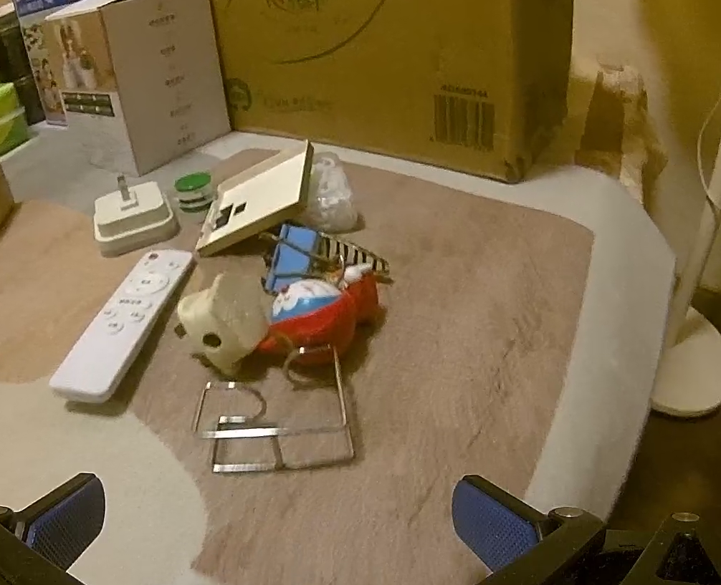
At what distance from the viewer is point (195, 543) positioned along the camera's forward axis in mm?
200

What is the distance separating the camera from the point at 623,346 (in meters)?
0.31

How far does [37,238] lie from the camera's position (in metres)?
0.41

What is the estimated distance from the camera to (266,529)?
0.21 metres

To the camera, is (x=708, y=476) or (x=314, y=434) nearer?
(x=314, y=434)

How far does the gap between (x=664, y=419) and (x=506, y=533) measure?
35.81 inches

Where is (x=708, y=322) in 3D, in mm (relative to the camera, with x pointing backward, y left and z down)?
(-950, -733, 39)

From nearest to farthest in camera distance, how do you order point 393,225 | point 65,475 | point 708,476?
point 65,475
point 393,225
point 708,476

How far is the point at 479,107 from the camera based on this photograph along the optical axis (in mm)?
423

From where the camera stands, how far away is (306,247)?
30.6 centimetres

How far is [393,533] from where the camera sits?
0.663 ft

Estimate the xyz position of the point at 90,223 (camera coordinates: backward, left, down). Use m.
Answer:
(-0.425, 0.233, -0.065)

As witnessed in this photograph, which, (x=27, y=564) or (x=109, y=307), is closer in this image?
(x=27, y=564)

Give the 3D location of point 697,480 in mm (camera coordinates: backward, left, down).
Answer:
(-734, -583, 290)

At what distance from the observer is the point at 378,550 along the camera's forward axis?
196mm

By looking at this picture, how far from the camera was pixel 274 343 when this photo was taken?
10.78 inches

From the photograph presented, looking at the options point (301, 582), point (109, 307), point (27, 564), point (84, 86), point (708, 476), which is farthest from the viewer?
point (708, 476)

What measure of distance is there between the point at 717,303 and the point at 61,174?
48.52 inches

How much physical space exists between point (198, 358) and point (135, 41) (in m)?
0.33

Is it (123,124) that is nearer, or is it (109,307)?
(109,307)

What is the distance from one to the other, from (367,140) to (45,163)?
39.0cm

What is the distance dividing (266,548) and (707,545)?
174 mm

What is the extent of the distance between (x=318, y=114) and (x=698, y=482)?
0.81 metres
